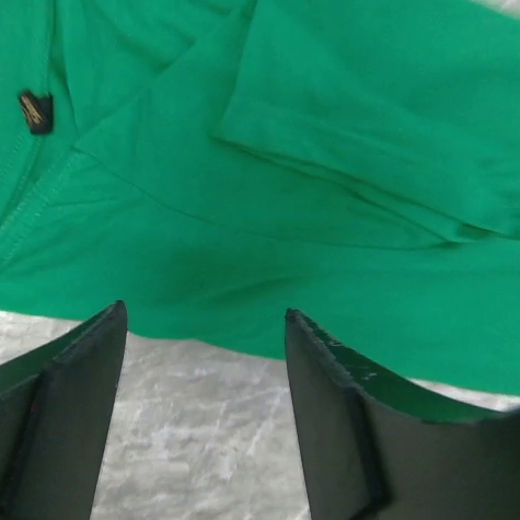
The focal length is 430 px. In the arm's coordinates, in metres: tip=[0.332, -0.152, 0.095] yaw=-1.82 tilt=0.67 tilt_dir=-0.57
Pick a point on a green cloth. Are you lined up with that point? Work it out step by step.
Green cloth: at (356, 163)
Going straight down, the gripper lands at: (176, 265)
Error right in the picture ≈ 0.089 m
Error up in the picture ≈ 0.051 m
Picture right, in the arm's axes = (cos(yaw), sin(yaw)) = (cos(-1.82), sin(-1.82)) = (-0.247, -0.969)
Picture up, in the arm's axes = (-sin(yaw), cos(yaw)) = (0.969, -0.247)
Move = error right × picture right + error up × picture up = 0.089 × (-0.247, -0.969) + 0.051 × (0.969, -0.247) = (0.027, -0.099) m
Target = tip + move = (0.332, -0.152) + (0.027, -0.099) = (0.359, -0.251) m
Distance to move = √(0.027² + (-0.099)²) = 0.103 m
Lined up (within 0.02 m)? 0.103 ≥ 0.02, so no
